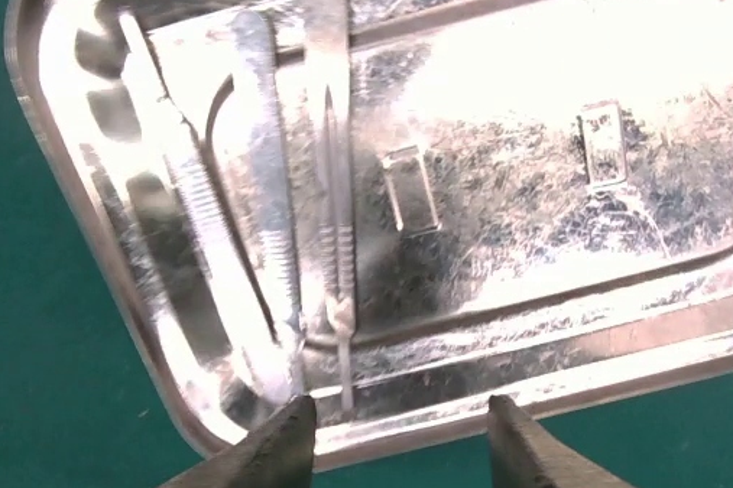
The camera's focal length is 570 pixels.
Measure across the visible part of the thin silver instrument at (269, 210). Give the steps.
Actual size: about 10.3 cm
Edge pixels: (248, 10), (285, 354)
Size in pixels = sqrt((285 - 248)^2 + (354 - 10)^2) = 346 px
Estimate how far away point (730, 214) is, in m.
0.180
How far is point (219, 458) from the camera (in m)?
0.100
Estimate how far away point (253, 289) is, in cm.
17.9
